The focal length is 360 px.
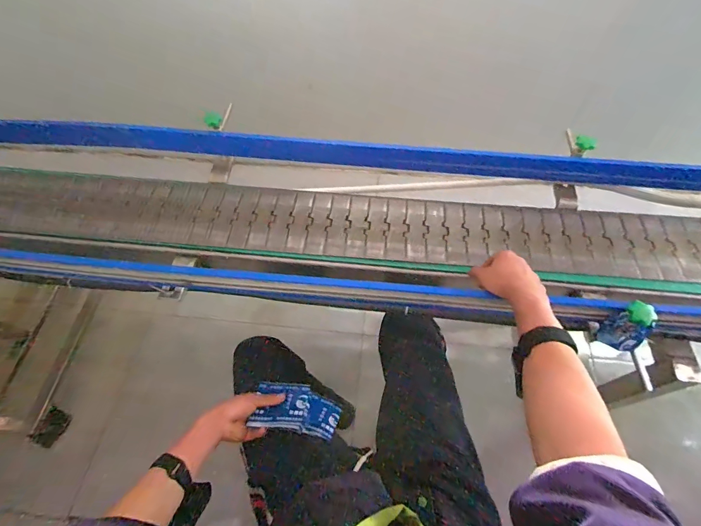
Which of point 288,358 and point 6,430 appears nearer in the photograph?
point 288,358

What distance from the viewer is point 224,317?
1.463 meters

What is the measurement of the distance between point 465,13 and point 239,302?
1.207 metres

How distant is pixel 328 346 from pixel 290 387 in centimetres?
69.7

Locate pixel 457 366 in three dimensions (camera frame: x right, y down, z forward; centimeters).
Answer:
(43.0, 41.4, 143.9)

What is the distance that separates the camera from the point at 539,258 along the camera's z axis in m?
0.680

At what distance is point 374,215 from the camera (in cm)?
73.7

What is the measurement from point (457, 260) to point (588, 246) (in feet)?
0.857

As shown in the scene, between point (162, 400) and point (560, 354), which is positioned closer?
point (560, 354)

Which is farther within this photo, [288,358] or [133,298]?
[133,298]

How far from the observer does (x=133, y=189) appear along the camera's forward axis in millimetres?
803

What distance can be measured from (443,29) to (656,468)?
159.3 centimetres

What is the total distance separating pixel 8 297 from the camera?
4.652 feet

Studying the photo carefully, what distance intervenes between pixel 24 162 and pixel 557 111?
7.232ft

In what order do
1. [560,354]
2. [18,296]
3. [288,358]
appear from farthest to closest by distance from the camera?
[18,296] > [288,358] > [560,354]

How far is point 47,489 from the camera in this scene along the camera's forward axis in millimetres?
1193

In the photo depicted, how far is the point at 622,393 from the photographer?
903 mm

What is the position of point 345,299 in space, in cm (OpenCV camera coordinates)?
(-0.8, 6.4, 62.1)

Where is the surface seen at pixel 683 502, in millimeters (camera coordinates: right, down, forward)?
(1126, 810, 1214)

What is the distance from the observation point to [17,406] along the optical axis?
1.179 metres

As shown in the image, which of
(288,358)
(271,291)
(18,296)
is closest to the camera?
(271,291)

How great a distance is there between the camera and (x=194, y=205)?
30.27 inches

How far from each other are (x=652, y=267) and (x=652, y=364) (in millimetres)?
263
